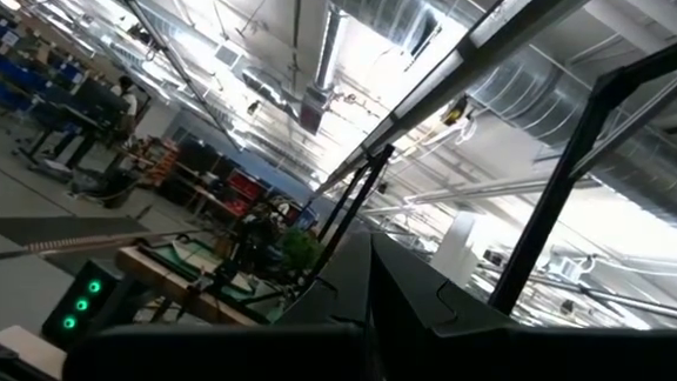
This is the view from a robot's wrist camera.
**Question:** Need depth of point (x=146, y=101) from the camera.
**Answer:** approximately 5.61 metres

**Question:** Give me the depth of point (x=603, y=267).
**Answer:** approximately 4.24 metres

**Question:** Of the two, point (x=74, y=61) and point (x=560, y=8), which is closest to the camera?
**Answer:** point (x=560, y=8)

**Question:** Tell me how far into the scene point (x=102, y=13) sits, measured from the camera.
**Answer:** approximately 5.38 metres

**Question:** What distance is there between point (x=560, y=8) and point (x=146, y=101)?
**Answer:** approximately 5.61 metres

